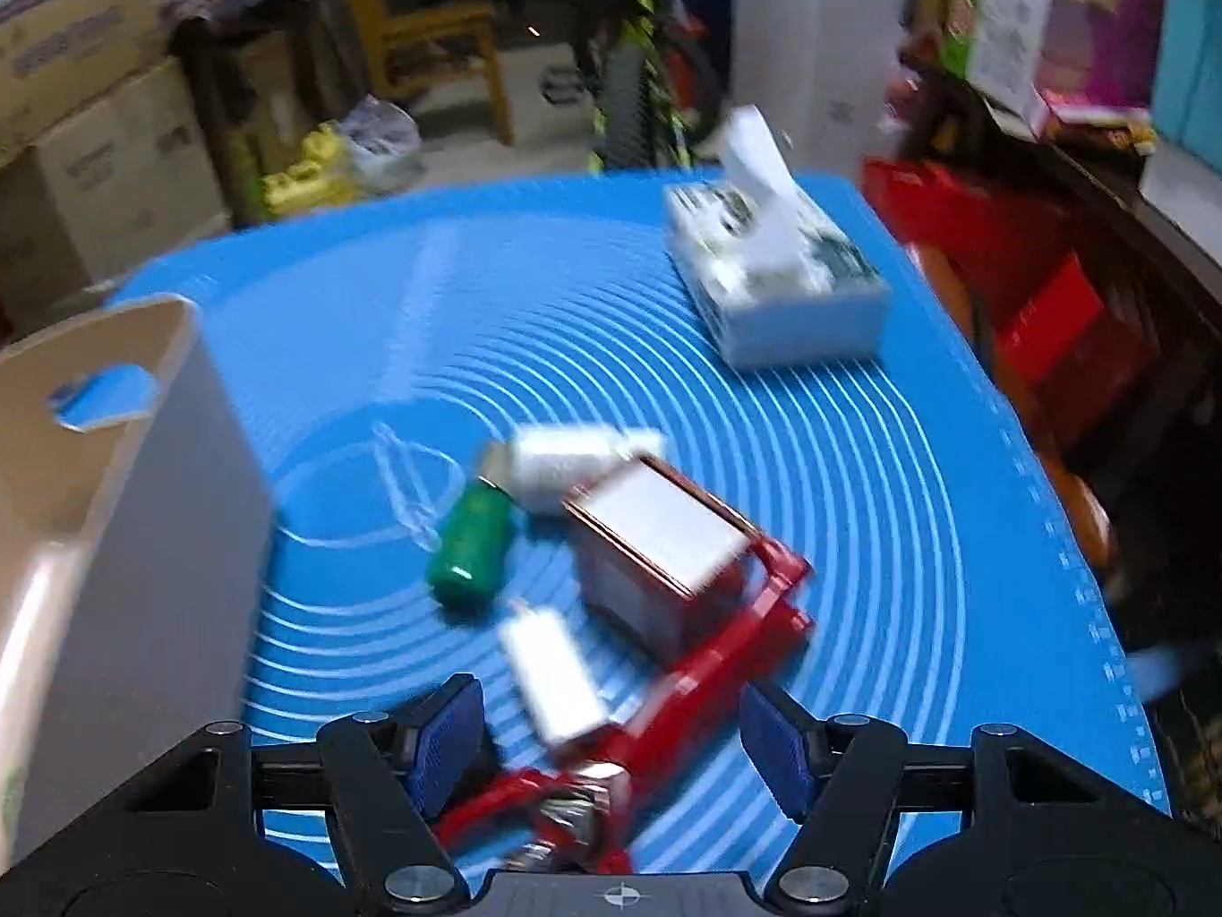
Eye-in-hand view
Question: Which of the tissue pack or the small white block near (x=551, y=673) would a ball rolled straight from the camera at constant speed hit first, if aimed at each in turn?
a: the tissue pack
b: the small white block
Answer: b: the small white block

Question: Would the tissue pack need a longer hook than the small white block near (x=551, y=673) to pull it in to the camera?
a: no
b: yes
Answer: b: yes

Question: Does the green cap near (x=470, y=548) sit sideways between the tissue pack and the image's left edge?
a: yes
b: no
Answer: a: yes

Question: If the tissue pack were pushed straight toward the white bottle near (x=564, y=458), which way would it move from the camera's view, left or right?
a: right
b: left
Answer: b: left

